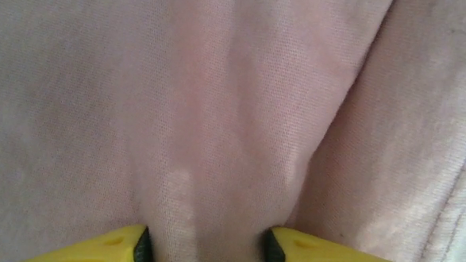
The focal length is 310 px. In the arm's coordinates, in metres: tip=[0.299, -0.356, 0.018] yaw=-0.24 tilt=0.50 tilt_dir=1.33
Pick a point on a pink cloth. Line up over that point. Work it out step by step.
Pink cloth: pixel (212, 133)
Where the gripper would land: (209, 242)
Gap right in the image ≈ 0.001 m
Gap up in the image ≈ 0.033 m
Image right, in the arm's axes = (cos(yaw), sin(yaw)) = (cos(-0.24), sin(-0.24)) = (0.971, -0.238)
Image up, in the arm's axes = (-sin(yaw), cos(yaw)) = (0.238, 0.971)
Move = gap right * image right + gap up * image up = 0.001 * (0.971, -0.238) + 0.033 * (0.238, 0.971) = (0.009, 0.032) m
Target = tip + move = (0.299, -0.356) + (0.009, 0.032) = (0.308, -0.324) m
Distance to move = sqrt(0.009^2 + 0.032^2) = 0.033 m
Lined up already (within 0.02 m)? 0.033 >= 0.02, so no
